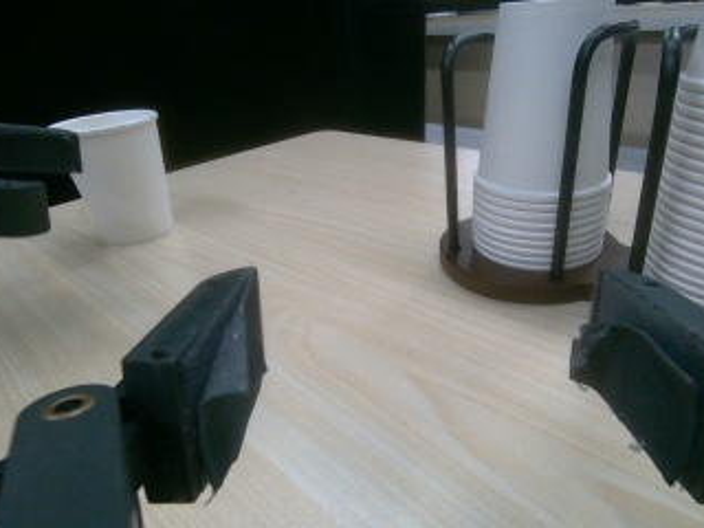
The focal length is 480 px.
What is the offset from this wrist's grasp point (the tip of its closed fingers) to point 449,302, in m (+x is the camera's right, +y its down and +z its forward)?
(0.039, 0.015, 0.153)

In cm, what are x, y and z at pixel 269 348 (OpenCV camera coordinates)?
(-4.1, 4.3, 24.6)

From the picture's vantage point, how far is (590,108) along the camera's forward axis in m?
0.222

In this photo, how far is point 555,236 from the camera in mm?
240

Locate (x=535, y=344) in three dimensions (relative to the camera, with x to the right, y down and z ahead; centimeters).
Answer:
(8.8, 3.8, 22.3)

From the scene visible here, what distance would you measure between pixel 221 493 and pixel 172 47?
1.121 metres

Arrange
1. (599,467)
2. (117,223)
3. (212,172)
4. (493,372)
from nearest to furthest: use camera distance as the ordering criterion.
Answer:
(599,467)
(493,372)
(117,223)
(212,172)

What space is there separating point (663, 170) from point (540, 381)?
11.2 centimetres

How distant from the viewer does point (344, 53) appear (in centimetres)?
136.2

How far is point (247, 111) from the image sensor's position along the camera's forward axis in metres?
1.245

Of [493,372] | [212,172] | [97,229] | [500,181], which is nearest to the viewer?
[493,372]

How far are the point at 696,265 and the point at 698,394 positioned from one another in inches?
6.83

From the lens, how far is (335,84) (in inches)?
54.45

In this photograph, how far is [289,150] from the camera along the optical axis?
593 mm

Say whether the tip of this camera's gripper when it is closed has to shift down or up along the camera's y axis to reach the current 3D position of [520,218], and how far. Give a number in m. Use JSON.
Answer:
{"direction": "up", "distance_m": 0.030}

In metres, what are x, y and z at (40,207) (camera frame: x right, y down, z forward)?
(-0.133, -0.024, 0.211)

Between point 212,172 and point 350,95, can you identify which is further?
point 350,95

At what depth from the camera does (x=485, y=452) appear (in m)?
0.175

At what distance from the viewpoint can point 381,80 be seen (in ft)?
4.717

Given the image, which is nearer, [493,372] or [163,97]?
[493,372]

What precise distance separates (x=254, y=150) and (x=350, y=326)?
0.414m

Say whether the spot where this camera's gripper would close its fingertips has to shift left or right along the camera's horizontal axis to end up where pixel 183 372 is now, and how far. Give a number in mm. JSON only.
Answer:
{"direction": "left", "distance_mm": 38}

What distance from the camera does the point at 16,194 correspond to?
0.204 metres

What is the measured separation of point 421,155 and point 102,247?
0.321 meters

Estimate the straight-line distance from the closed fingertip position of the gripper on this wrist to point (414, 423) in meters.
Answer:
0.099

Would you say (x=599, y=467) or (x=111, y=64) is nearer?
(x=599, y=467)
